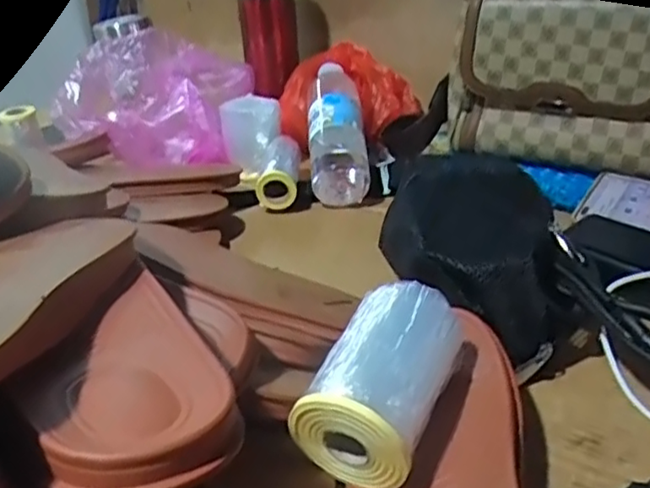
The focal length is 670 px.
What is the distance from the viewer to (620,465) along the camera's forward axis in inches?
15.60

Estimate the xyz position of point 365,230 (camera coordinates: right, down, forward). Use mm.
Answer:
(39, -13, 651)

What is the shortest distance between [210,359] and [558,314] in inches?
10.67

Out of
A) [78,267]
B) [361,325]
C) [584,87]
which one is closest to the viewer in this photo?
[78,267]

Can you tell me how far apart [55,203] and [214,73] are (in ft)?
1.50

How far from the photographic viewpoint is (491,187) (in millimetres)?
547

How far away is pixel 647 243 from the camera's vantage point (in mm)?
576

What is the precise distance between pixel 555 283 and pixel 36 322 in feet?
1.14

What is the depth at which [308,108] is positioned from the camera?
2.627 feet

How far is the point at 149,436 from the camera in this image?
0.25 meters

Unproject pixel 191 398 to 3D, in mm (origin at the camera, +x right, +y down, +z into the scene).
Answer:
(-52, 60, 261)

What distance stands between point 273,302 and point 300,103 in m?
0.40

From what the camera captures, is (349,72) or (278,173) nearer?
(278,173)

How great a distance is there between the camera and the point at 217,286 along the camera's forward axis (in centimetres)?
49.6

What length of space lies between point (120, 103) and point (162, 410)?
58.5cm

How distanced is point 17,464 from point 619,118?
1.921 ft

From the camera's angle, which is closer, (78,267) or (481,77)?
(78,267)

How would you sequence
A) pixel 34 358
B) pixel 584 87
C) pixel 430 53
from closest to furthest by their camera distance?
pixel 34 358 < pixel 584 87 < pixel 430 53

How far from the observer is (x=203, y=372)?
0.897ft

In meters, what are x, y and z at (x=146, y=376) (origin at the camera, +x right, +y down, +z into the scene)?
(-0.075, 0.055, 0.280)

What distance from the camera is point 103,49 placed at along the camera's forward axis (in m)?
0.77

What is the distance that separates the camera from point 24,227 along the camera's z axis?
398 mm
